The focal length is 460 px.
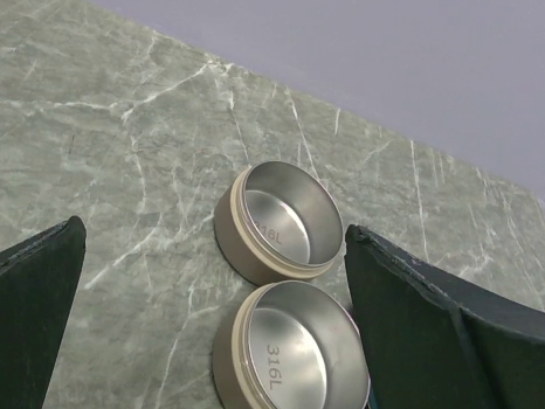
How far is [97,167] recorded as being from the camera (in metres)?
0.384

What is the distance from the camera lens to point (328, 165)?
1.895ft

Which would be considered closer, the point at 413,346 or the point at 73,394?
the point at 413,346

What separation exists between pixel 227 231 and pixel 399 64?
0.379 meters

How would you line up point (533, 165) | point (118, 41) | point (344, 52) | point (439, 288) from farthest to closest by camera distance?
point (533, 165), point (344, 52), point (118, 41), point (439, 288)

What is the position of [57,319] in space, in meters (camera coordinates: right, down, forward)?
(-0.060, 0.032, 0.125)

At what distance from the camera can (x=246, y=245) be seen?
0.382 meters

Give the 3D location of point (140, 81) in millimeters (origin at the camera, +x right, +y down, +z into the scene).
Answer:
(-140, -131, 469)

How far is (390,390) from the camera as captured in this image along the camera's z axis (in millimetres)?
111

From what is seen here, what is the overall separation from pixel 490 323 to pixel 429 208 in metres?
0.613

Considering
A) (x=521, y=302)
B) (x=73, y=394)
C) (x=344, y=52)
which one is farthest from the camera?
(x=521, y=302)

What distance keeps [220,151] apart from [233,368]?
23.7 centimetres

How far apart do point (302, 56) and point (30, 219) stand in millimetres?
404

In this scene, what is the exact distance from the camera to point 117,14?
1.663 ft

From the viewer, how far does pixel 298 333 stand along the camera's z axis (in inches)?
15.85

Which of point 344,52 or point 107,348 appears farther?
point 344,52

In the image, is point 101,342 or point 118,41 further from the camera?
point 118,41

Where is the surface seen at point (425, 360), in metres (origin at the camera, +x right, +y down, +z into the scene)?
(0.029, 0.030, 0.092)

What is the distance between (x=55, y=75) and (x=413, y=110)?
50.8 centimetres

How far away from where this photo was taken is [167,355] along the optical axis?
33.6cm

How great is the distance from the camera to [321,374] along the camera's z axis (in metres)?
0.393

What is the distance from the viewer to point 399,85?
2.160ft

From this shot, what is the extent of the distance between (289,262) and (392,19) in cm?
36.1
